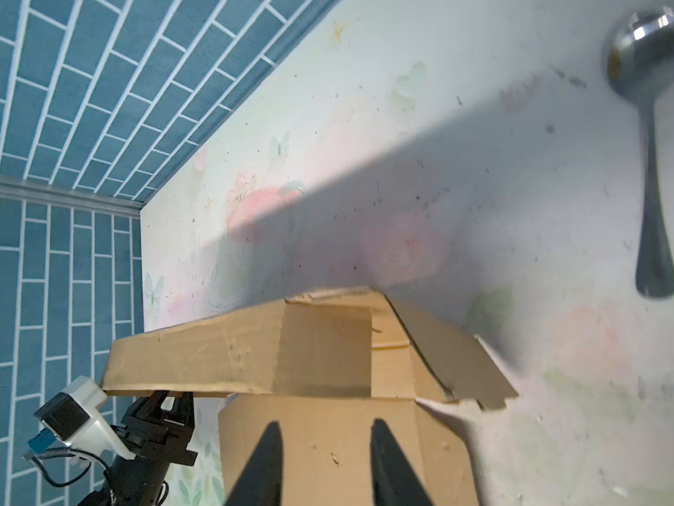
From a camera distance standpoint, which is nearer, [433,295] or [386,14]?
[433,295]

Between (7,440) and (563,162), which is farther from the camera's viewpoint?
(7,440)

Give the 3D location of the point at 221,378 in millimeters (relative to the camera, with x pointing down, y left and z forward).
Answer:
(69, 68, 172)

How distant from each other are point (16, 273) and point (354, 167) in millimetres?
733

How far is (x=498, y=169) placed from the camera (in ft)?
0.849

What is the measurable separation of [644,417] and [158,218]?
0.800 meters

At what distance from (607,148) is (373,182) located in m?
0.183

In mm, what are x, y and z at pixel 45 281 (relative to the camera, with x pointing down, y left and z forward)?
(59, 630, 623)

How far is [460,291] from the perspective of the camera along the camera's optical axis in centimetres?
26.8

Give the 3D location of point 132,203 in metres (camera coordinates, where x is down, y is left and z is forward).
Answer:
(-0.121, 0.546, 0.788)

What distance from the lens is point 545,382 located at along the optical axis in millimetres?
226

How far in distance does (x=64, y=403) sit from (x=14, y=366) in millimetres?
481

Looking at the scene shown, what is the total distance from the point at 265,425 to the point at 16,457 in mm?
530

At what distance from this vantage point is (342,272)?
34.7cm

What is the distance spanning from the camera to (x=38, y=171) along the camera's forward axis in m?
0.610

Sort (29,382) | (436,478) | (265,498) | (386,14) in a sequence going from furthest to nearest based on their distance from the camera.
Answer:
(29,382) → (386,14) → (436,478) → (265,498)

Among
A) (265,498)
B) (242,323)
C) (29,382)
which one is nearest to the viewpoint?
(265,498)

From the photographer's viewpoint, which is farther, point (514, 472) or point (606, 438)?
point (514, 472)

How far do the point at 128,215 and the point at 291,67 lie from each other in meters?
0.628

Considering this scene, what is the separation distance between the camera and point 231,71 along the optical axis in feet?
1.599

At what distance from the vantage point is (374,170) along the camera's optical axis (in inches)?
13.09

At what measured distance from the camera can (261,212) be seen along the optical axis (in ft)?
1.476

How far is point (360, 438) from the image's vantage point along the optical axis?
12.13 inches
